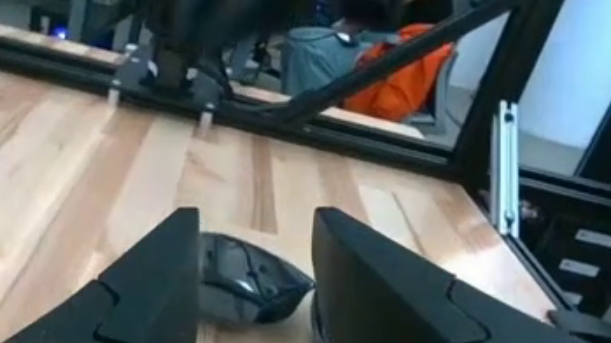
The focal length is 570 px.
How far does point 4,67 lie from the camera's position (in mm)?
612

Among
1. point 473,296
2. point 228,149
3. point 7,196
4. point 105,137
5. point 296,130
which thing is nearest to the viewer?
point 473,296

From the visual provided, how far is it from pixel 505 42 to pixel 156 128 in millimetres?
388

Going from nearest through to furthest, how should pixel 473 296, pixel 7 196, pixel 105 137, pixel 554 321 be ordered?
pixel 473 296, pixel 7 196, pixel 554 321, pixel 105 137

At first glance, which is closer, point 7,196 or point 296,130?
point 7,196

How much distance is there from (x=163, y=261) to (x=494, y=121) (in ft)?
2.088

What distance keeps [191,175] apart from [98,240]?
5.81 inches

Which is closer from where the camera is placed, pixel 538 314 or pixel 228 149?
pixel 538 314

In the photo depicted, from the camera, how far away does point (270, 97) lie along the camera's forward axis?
79.6 cm

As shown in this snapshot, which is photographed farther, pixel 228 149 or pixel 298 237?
pixel 228 149

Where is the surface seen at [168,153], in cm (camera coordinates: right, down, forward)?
(-13.5, -1.8, 54.7)

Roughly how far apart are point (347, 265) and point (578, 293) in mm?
756

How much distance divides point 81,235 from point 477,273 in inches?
13.03

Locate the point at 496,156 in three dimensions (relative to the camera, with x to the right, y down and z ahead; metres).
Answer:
(0.201, -0.017, 0.655)

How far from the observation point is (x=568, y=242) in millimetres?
734

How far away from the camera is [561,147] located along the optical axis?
3.537 m

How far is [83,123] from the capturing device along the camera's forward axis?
0.550 m

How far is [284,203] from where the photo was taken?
52.6cm

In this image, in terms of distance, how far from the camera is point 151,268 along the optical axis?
77 mm

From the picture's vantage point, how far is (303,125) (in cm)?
68.2

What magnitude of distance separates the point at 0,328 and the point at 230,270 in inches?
5.44

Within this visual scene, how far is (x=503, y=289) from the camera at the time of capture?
0.506m

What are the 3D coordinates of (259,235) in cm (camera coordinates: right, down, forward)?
(-3.8, 5.1, 46.2)
